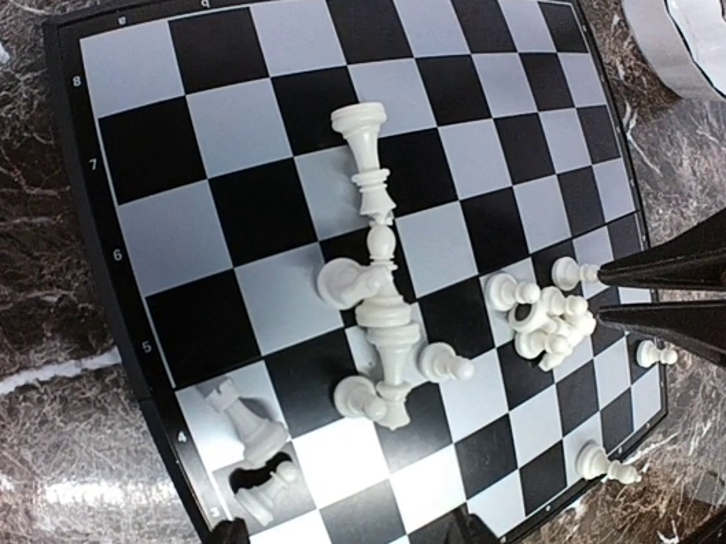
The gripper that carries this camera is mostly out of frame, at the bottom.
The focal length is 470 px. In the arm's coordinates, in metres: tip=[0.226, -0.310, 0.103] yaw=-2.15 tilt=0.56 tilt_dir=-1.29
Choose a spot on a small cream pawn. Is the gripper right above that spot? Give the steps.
Small cream pawn: pixel (507, 291)
Where the gripper would land: (280, 458)
Offset right in the picture ≈ 0.098 m
Offset up in the picture ≈ 0.052 m
Picture right, in the arm's axes = (cos(yaw), sin(yaw)) = (cos(-2.15), sin(-2.15)) = (-0.547, -0.837)
Picture up, in the arm's axes = (-sin(yaw), cos(yaw)) = (0.837, -0.547)
Move = offset right * picture right + offset up * picture up = 0.098 * (-0.547, -0.837) + 0.052 * (0.837, -0.547) = (-0.010, -0.110) m
New position = tip + move = (0.226, -0.310) + (-0.010, -0.110) = (0.216, -0.420) m
Distance to move = sqrt((-0.010)^2 + (-0.110)^2) = 0.110 m
Lined up (within 0.02 m)? 0.110 >= 0.02, so no
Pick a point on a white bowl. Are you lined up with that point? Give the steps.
White bowl: pixel (684, 35)
Where the gripper would land: (280, 458)
Offset right in the picture ≈ 0.261 m
Offset up in the picture ≈ 0.218 m
Picture right, in the arm's axes = (cos(yaw), sin(yaw)) = (cos(-2.15), sin(-2.15)) = (-0.547, -0.837)
Picture up, in the arm's axes = (-sin(yaw), cos(yaw)) = (0.837, -0.547)
Move = offset right * picture right + offset up * picture up = 0.261 * (-0.547, -0.837) + 0.218 * (0.837, -0.547) = (0.040, -0.338) m
New position = tip + move = (0.226, -0.310) + (0.040, -0.338) = (0.266, -0.648) m
Distance to move = sqrt(0.040^2 + (-0.338)^2) = 0.340 m
Lined up (within 0.02 m)? 0.340 >= 0.02, so no
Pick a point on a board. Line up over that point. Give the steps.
Board: pixel (210, 168)
Where the gripper would land: (280, 458)
Offset right in the picture ≈ -0.019 m
Offset up in the picture ≈ 0.096 m
Picture right, in the arm's axes = (cos(yaw), sin(yaw)) = (cos(-2.15), sin(-2.15)) = (-0.547, -0.837)
Picture up, in the arm's axes = (-sin(yaw), cos(yaw)) = (0.837, -0.547)
Move = offset right * picture right + offset up * picture up = -0.019 * (-0.547, -0.837) + 0.096 * (0.837, -0.547) = (0.091, -0.037) m
New position = tip + move = (0.226, -0.310) + (0.091, -0.037) = (0.317, -0.347) m
Distance to move = sqrt(0.091^2 + (-0.037)^2) = 0.098 m
Lined up before moving (within 0.02 m)? 0.098 >= 0.02, so no
